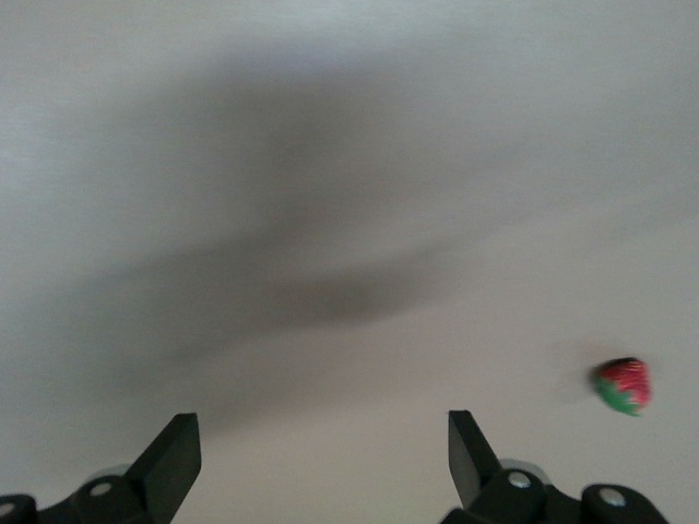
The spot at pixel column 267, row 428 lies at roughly 12.3 in from the camera.
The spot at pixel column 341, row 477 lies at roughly 13.4 in from the camera.
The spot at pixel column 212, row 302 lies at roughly 10.2 in from the camera.
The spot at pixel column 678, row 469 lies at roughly 13.6 in from the camera.
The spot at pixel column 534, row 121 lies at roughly 8.4 in from the camera.
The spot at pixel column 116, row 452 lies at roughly 12.7 in from the camera.
